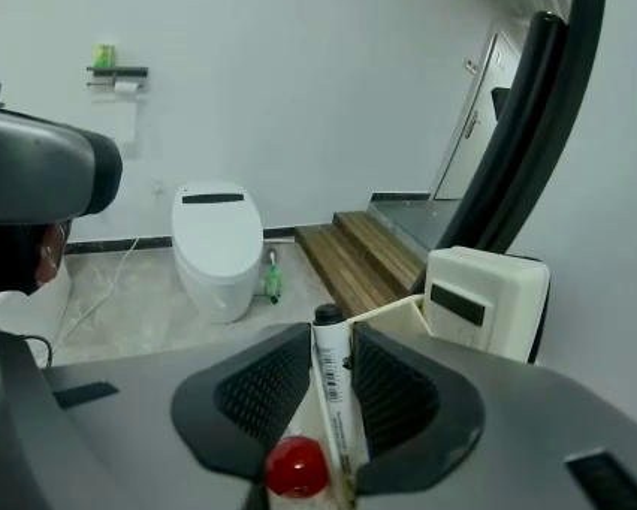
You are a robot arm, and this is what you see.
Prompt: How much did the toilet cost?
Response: The photo can't tell us what the toilet cost.

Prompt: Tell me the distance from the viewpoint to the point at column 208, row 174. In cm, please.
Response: Around 114.8 cm.

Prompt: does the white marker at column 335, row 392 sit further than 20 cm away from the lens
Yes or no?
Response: No

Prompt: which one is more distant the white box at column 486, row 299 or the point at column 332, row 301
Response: The point at column 332, row 301 is the farther one.

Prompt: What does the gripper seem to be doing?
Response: Picking up or placing a white tube

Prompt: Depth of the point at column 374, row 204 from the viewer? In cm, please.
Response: The depth is 185.7 cm.

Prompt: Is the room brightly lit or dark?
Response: Brightly lit

